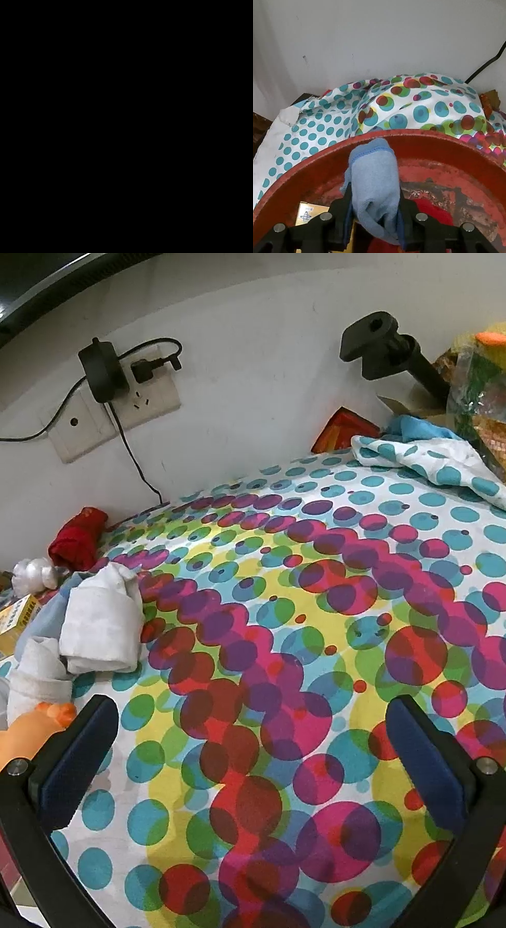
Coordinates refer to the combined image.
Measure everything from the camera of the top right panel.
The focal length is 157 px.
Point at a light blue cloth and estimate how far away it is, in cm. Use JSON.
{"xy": [374, 183], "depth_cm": 8.6}
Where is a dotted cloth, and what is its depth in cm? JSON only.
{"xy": [315, 132], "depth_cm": 40.0}
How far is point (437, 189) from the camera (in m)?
0.161
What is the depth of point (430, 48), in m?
0.250
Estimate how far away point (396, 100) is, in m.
0.230
